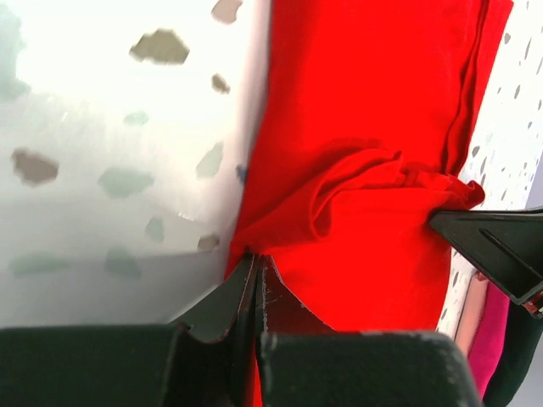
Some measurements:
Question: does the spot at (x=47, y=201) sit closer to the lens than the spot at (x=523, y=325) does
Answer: Yep.

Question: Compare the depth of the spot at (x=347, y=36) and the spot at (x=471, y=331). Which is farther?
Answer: The spot at (x=471, y=331).

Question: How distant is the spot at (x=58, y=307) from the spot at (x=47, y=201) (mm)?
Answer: 35 mm.

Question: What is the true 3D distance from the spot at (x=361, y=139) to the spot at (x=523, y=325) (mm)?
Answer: 413 mm.

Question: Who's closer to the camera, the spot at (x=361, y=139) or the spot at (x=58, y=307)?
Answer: The spot at (x=58, y=307).

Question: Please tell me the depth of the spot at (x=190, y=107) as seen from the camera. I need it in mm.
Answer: 117 mm.

